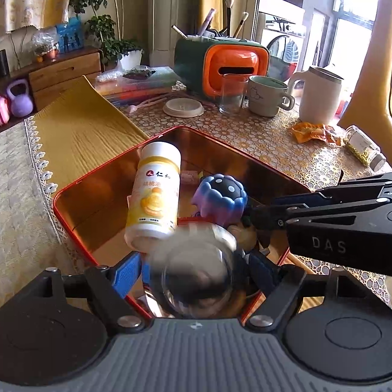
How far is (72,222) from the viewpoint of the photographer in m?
0.206

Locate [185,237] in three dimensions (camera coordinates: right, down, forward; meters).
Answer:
(-0.007, 0.026, 0.141)

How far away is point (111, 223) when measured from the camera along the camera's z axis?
0.228 meters

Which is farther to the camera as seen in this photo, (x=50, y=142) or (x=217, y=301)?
(x=50, y=142)

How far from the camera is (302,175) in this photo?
1.057ft

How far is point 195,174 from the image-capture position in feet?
0.875

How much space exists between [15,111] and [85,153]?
4.500 ft

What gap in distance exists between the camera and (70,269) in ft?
0.628

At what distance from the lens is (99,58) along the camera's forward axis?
121.0 cm

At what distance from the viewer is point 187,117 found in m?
0.423

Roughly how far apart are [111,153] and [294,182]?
26.2cm

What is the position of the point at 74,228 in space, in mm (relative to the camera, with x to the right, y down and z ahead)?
(-128, 33, 211)

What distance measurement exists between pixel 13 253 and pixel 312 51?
9.149ft

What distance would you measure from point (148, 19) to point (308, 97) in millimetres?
1538

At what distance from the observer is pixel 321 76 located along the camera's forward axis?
0.362 m

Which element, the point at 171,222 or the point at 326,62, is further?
the point at 326,62

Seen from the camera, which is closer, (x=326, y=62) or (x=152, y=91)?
(x=152, y=91)
